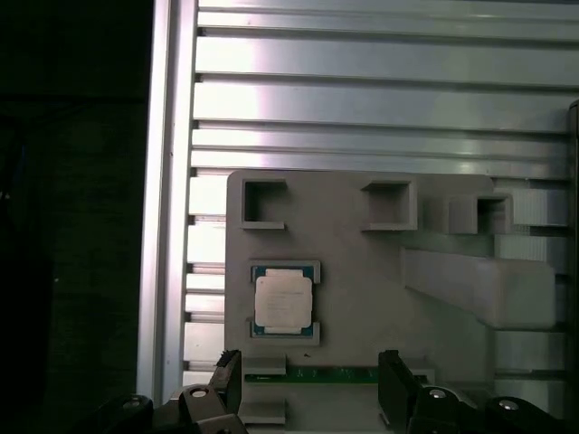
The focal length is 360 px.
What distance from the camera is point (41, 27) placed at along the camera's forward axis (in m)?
1.15

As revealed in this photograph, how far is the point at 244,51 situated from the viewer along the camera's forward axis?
0.30 m

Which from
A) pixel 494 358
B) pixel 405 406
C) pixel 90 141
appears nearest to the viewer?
pixel 405 406

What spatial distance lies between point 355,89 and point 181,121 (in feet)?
0.49

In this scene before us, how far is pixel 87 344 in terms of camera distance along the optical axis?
112.0 cm

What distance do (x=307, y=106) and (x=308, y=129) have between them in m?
0.02

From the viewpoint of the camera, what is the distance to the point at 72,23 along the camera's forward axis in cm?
114.4

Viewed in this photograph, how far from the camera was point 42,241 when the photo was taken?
1.13 metres

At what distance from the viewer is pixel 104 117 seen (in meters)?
1.14

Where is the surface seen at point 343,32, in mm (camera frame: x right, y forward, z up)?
(46, 301, 160)

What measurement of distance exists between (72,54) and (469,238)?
4.324 ft

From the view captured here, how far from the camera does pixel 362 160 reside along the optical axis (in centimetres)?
29.8

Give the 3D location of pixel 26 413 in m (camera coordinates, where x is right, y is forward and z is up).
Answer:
(-0.819, 1.110, -0.600)

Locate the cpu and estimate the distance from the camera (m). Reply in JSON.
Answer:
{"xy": [283, 302], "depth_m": 0.272}

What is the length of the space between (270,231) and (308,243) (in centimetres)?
3.3

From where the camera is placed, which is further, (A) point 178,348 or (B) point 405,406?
(A) point 178,348

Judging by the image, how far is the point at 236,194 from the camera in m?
0.29

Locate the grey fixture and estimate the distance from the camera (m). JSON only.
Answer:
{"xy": [362, 270], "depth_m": 0.289}

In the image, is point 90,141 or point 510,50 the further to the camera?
point 90,141
